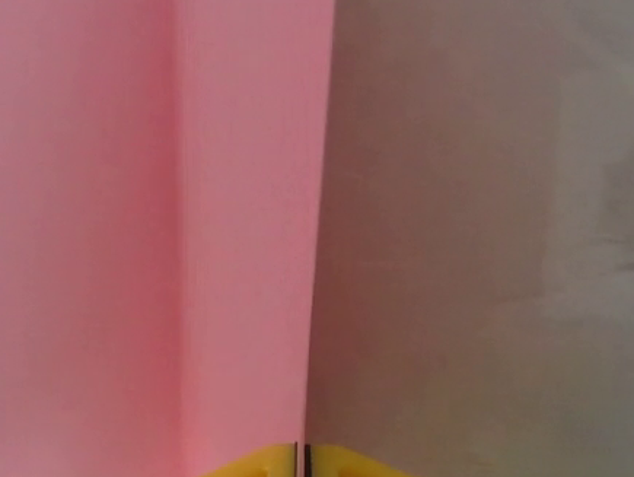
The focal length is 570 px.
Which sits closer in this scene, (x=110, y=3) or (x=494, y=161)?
(x=494, y=161)

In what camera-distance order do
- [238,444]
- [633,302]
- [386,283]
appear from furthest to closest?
[238,444], [386,283], [633,302]

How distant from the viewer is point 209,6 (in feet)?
0.41

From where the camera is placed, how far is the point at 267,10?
0.382 feet

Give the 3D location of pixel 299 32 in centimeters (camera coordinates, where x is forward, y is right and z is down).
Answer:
(11.4, -0.4, -4.1)

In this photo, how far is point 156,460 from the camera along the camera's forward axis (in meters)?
0.13

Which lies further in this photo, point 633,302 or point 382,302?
point 382,302

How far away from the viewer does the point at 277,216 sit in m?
0.12

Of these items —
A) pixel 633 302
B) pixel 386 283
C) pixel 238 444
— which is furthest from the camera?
pixel 238 444

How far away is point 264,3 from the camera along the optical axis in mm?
117

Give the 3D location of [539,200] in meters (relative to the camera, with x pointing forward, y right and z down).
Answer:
(0.093, 0.036, -0.006)

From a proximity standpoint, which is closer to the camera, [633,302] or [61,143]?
[633,302]

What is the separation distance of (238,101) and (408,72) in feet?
0.12

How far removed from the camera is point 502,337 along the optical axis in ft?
0.32

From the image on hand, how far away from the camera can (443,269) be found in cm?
10.2

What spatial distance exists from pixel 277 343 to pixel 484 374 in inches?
1.87

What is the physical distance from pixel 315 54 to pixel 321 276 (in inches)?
1.72

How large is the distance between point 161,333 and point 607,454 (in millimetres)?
96

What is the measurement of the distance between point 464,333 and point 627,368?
0.084ft

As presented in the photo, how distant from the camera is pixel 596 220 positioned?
8.9 centimetres

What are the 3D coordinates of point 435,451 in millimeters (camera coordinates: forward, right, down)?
(104, 22, 39)

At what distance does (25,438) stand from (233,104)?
9.7 centimetres

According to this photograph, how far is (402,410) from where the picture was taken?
10.7 centimetres
